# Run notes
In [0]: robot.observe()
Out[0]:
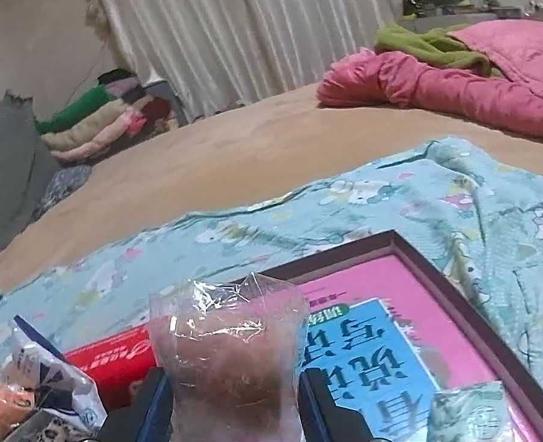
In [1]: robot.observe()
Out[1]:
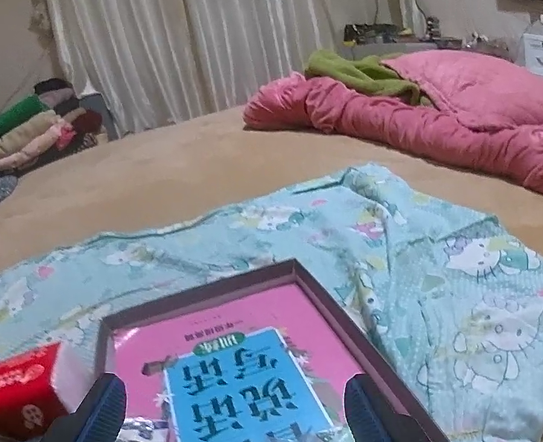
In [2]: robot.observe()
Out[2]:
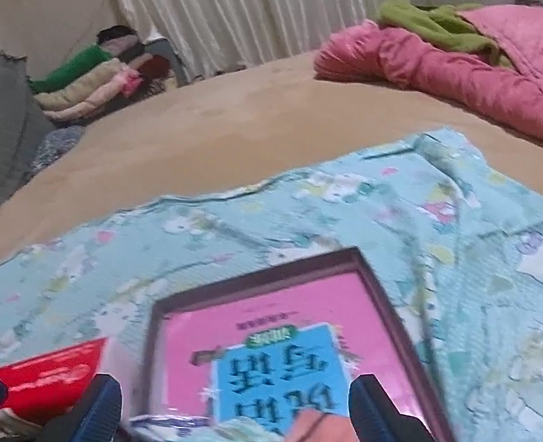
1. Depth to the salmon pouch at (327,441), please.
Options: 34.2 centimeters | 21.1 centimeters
21.1 centimeters
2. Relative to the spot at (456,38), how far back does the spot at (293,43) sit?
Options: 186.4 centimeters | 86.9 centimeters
186.4 centimeters
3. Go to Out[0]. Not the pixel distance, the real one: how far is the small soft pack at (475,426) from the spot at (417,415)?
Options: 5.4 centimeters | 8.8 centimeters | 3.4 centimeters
5.4 centimeters
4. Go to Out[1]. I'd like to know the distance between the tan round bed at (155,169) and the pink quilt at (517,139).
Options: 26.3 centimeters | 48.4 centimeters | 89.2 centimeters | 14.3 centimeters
89.2 centimeters
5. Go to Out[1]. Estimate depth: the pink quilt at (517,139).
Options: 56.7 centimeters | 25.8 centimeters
56.7 centimeters
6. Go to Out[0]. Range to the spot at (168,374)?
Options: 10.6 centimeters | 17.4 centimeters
10.6 centimeters
